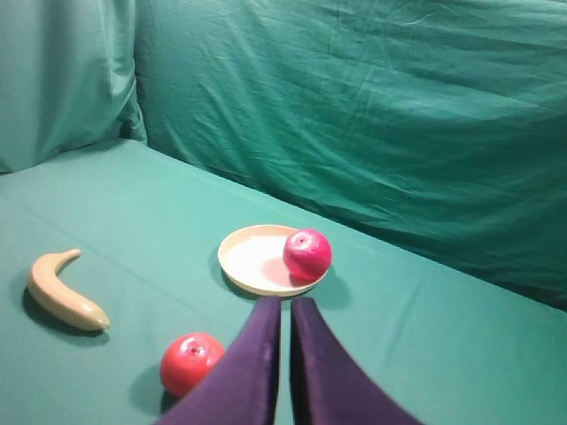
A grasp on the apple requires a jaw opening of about 76mm.
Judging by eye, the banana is 587mm from the camera.
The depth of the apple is 661mm.
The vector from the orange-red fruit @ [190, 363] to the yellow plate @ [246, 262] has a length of 260mm.
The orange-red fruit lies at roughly 484mm from the camera.
